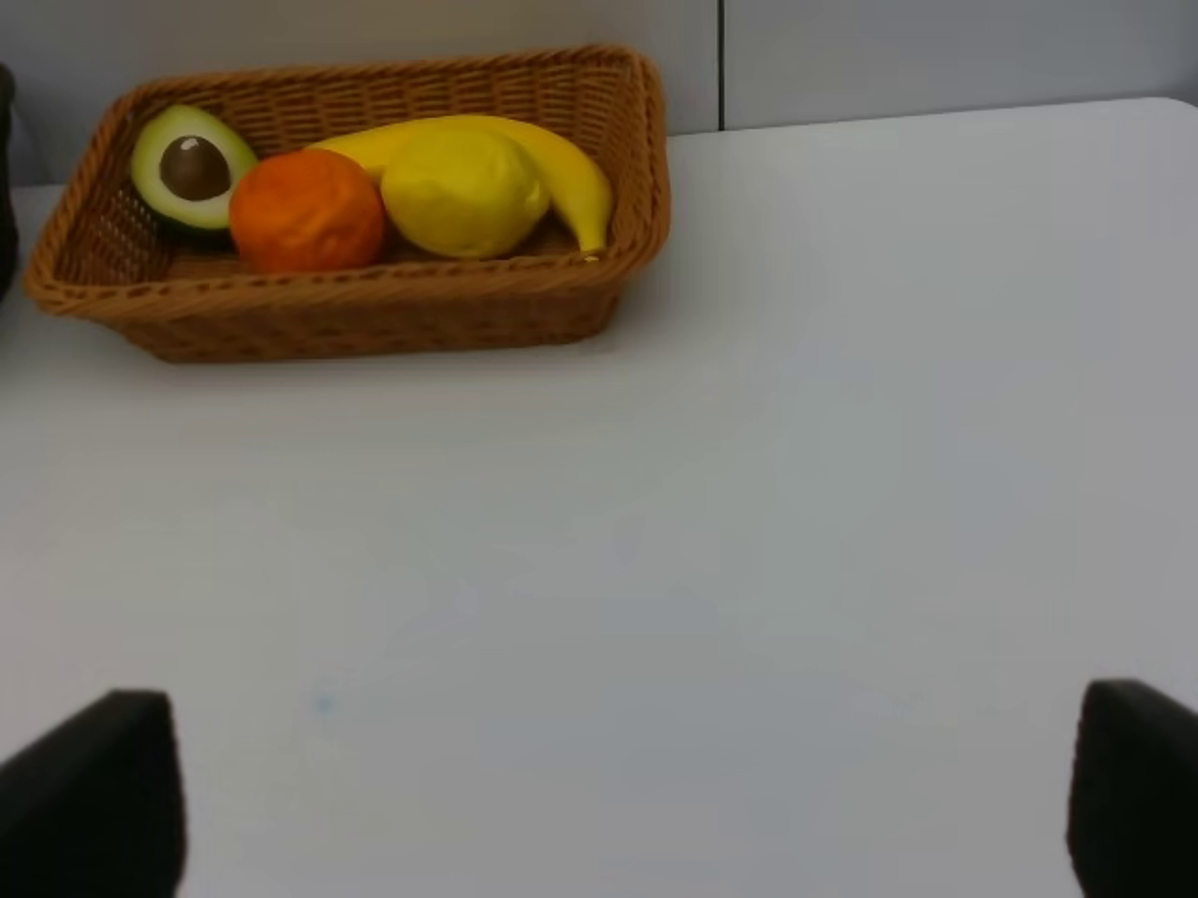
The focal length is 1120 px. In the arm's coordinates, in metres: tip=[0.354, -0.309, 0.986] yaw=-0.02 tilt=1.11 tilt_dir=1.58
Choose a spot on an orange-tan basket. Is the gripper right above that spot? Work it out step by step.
Orange-tan basket: at (377, 320)
Where the gripper would land: below the image
Offset right in the image ≈ -0.121 m
Offset up in the image ≈ 0.340 m
Image right, in the arm's axes = (cos(yaw), sin(yaw)) = (cos(-0.02), sin(-0.02)) = (1.000, -0.020)
Image up, in the arm's axes = (-sin(yaw), cos(yaw)) = (0.020, 1.000)
Move = offset right · image right + offset up · image up = -0.121 · (1.000, -0.020) + 0.340 · (0.020, 1.000) = (-0.114, 0.342) m
Goal = tip + move = (0.354, -0.309) + (-0.114, 0.342) = (0.240, 0.033) m
Distance to move = √((-0.114)² + 0.342²) = 0.360 m
Lined up (within 0.02 m)? 0.360 ≥ 0.02, so no
